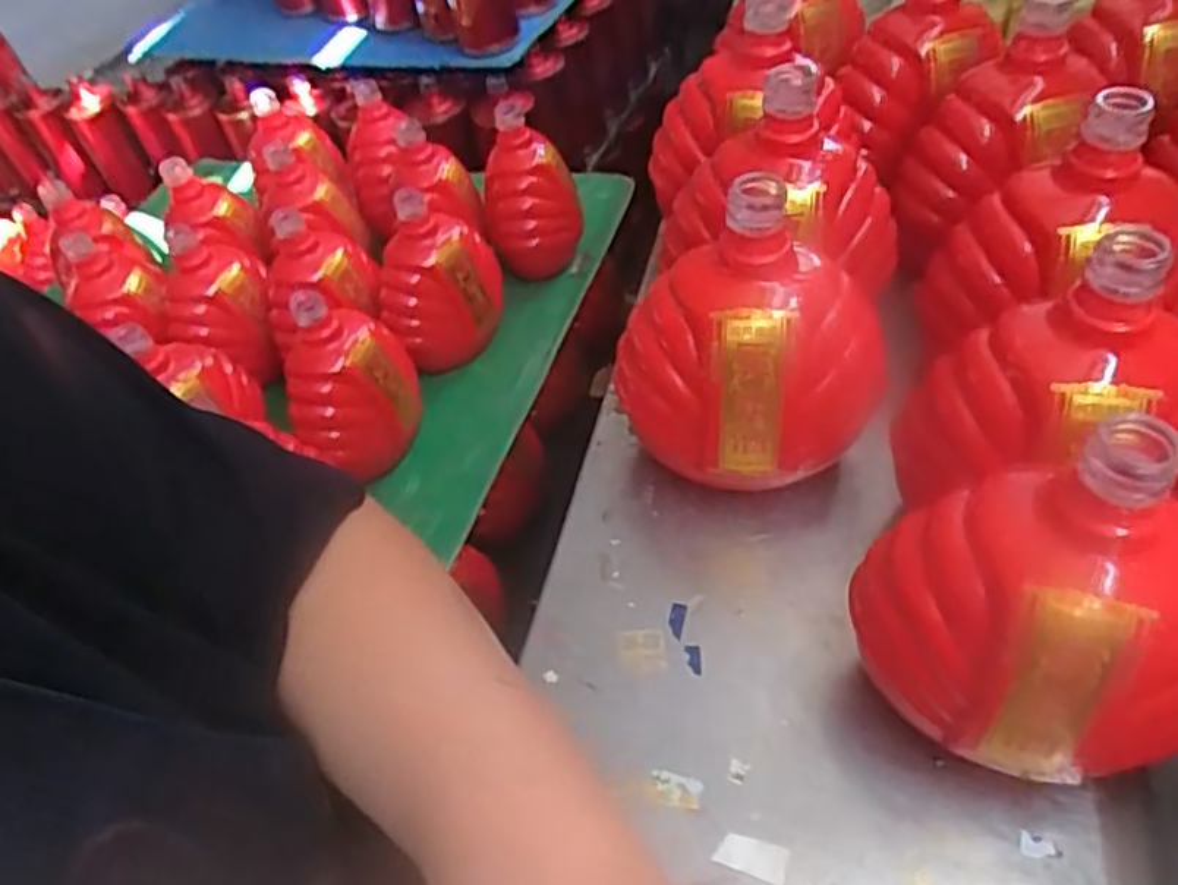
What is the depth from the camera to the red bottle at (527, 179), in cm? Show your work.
Edges: (512, 98), (528, 280)
True span across the line of sight ~ 18.7 cm
Span in the image = sqrt((528 - 512)**2 + (280 - 98)**2) = 183 px
Focal length ~ 860 px
Distance from the camera = focal length * true span / span in the image = 860 * 18.7 / 183 = 87.9 cm
